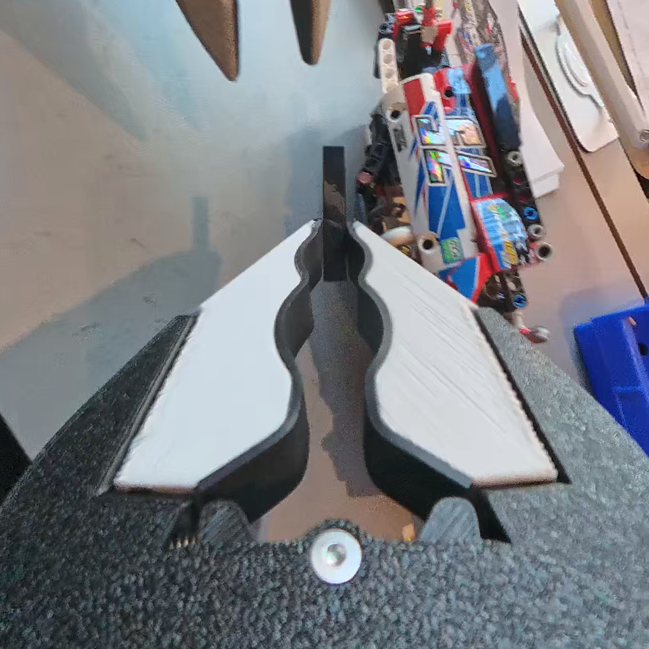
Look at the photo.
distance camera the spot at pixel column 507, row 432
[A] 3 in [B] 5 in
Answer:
A
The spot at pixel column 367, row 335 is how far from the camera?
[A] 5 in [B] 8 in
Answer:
A
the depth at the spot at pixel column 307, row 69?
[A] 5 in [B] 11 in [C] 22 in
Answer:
B
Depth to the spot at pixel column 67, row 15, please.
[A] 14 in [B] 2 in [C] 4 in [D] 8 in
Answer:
D
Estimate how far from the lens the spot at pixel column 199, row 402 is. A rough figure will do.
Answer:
3 in
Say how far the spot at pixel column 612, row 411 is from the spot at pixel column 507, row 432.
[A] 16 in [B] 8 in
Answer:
A
